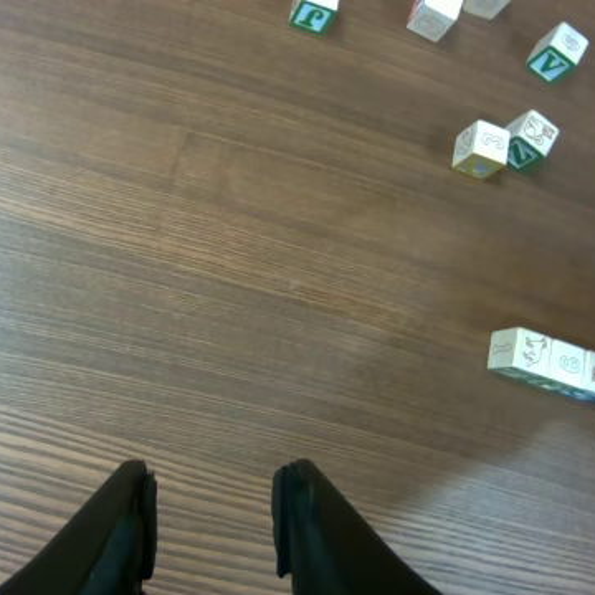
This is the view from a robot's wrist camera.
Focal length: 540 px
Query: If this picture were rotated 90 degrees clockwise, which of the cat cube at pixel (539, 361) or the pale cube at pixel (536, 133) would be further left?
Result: the cat cube
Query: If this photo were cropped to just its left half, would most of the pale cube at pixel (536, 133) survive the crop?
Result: no
